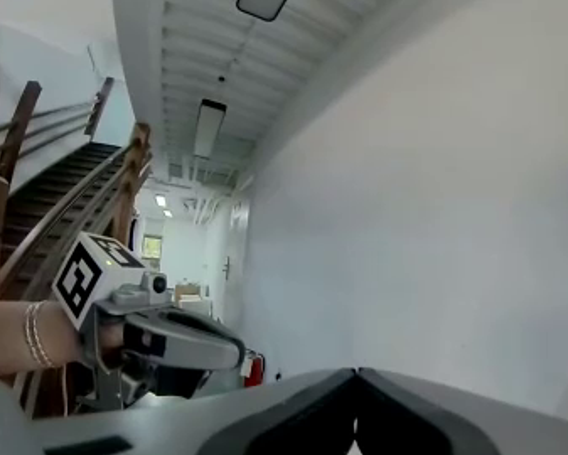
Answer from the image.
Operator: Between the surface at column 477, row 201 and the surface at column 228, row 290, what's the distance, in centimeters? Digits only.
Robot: 333.8
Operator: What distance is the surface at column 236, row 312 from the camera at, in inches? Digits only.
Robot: 115.9
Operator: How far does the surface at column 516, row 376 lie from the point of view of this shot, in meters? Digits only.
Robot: 0.339
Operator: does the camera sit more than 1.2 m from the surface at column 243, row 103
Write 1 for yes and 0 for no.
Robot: 1
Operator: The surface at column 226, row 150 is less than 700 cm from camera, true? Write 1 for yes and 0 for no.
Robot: 1
